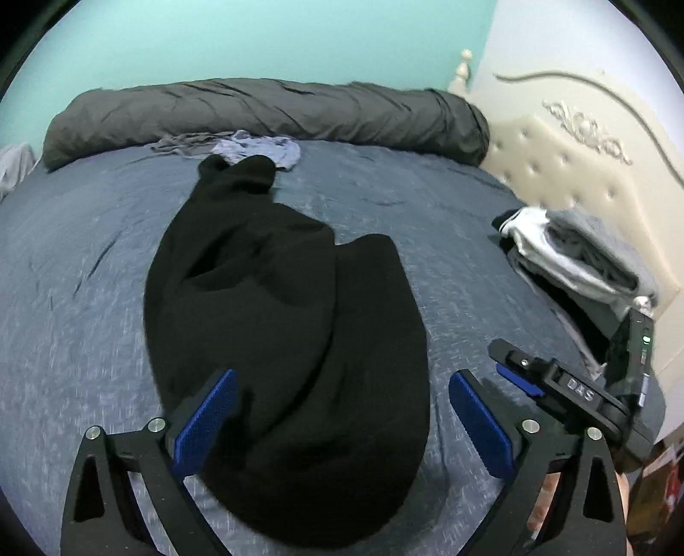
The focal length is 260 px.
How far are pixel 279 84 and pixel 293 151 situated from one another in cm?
37.2

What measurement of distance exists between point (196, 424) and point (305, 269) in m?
0.148

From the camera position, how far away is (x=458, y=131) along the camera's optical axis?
29.54 inches

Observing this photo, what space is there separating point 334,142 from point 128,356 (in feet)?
2.594

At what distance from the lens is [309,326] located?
172mm

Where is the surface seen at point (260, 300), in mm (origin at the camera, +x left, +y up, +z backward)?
(59, -7, -182)

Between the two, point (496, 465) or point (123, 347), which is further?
point (123, 347)

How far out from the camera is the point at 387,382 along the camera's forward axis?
15.6 centimetres

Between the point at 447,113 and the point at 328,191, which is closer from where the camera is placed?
the point at 328,191

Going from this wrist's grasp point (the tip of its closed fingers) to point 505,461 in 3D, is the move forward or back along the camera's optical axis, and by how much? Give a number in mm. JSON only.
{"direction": "back", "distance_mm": 75}

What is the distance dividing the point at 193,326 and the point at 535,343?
1.394 feet

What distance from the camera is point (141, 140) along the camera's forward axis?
0.515 m

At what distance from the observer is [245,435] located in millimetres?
127

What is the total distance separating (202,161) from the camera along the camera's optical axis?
1.250 feet

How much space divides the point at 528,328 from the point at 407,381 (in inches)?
11.90

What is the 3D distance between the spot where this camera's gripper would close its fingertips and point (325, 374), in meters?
0.035

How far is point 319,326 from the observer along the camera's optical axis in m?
0.174

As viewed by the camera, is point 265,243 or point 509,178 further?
point 509,178

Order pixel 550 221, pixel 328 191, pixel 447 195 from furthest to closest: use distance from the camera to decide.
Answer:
1. pixel 447 195
2. pixel 328 191
3. pixel 550 221

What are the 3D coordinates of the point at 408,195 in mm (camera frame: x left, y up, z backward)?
(-153, 222, -573)

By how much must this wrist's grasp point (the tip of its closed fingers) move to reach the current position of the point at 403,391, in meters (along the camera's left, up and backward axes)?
(-0.038, -0.028, -0.022)

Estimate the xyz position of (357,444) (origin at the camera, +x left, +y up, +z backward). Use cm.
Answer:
(-0.9, -8.7, -13.0)

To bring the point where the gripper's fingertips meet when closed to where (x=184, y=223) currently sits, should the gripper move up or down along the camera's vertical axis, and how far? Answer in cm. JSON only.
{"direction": "up", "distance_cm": 11.6}

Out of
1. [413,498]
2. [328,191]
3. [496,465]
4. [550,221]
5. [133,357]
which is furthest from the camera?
[328,191]

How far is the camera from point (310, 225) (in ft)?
0.854

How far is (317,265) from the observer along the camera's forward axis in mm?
208

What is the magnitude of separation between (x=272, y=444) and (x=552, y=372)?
177 millimetres
